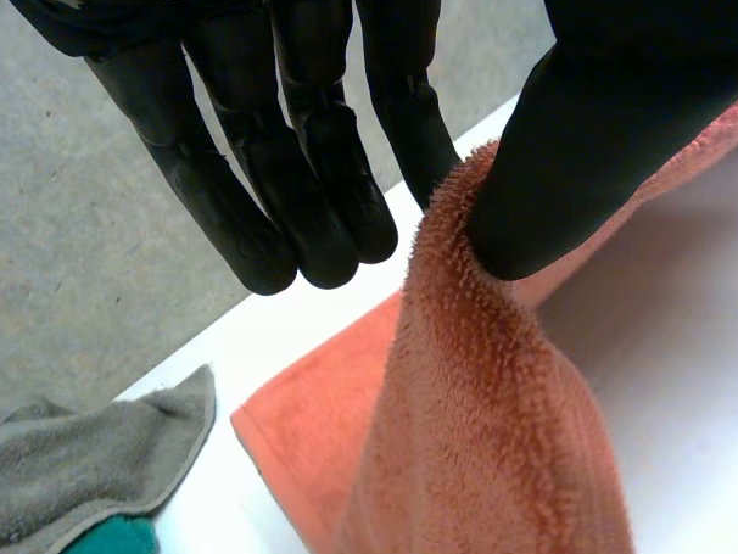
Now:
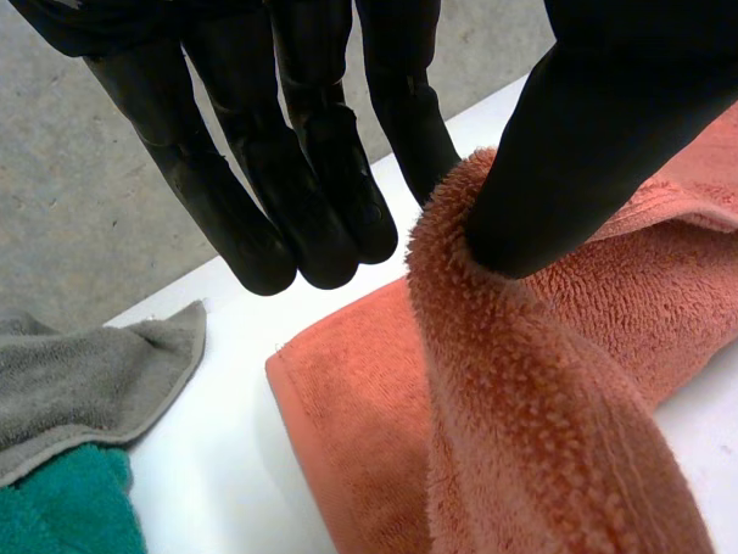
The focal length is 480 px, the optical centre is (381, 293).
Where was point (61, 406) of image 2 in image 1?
[85, 483]
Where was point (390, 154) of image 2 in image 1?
hidden
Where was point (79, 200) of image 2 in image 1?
[83, 282]
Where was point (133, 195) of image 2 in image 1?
[133, 271]
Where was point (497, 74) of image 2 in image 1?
[465, 116]
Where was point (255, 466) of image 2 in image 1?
[275, 519]
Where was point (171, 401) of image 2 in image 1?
[188, 465]
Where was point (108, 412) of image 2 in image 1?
[130, 483]
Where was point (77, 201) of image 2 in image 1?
[81, 283]
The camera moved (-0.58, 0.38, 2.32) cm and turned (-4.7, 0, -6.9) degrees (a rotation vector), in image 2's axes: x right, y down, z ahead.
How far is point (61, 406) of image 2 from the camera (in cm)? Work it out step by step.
Match in image 1: (85, 483)
Lens distortion: small
With the camera's turn undone = (85, 483) rotated by (4.7, 0, 6.9) degrees = (75, 403)
Parallax in x = 75 − 61 = 14 px
Pixels from centre = 75 − 381 = -306 px
Depth = (focal length × move right − pixels from centre × move ahead) ÷ parallax = (480 × (-0.58) − (-306) × 2.32) ÷ 14 = (-278.4 − (-709.92)) ÷ 14 = 431.52 ÷ 14 = 30.8 cm
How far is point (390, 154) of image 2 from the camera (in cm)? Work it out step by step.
Match in image 1: hidden, so can't triangulate
Estimated depth ≈ 76.1 cm
